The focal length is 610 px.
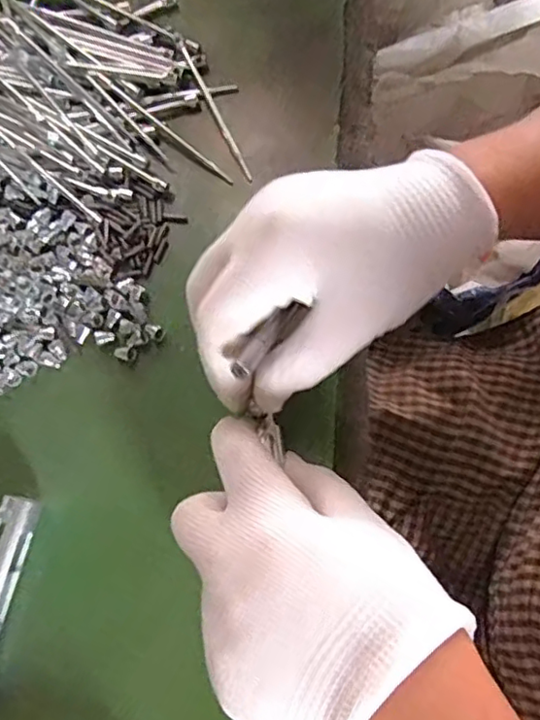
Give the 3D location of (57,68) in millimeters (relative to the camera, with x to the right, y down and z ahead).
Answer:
(-111, -152, 335)

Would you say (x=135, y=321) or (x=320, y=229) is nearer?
(x=320, y=229)

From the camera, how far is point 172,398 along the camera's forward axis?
0.30 meters

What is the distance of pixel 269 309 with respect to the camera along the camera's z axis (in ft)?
0.77

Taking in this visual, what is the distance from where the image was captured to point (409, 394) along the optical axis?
1.347 feet

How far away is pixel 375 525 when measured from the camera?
22.6 centimetres

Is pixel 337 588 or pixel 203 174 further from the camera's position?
pixel 203 174

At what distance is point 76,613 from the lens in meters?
0.28

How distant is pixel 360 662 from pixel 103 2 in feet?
1.16

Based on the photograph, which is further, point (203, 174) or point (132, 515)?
point (203, 174)

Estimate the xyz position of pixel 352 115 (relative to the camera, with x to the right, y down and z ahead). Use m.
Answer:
(0.045, -0.130, 0.332)

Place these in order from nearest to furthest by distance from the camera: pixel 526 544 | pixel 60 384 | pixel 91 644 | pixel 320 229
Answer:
pixel 320 229
pixel 91 644
pixel 60 384
pixel 526 544

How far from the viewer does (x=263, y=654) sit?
7.68 inches

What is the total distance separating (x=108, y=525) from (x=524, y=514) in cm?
25.1

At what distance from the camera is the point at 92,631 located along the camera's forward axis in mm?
277

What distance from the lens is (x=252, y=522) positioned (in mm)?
212

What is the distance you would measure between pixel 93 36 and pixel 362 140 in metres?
0.15

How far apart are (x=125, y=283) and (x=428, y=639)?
21.6cm

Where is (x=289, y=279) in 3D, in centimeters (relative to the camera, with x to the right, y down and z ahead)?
(0.8, -3.0, 23.3)

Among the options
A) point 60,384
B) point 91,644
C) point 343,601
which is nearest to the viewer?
point 343,601

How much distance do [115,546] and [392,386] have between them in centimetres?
21.9

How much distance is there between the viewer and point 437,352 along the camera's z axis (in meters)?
0.44

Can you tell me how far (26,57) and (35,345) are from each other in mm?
155
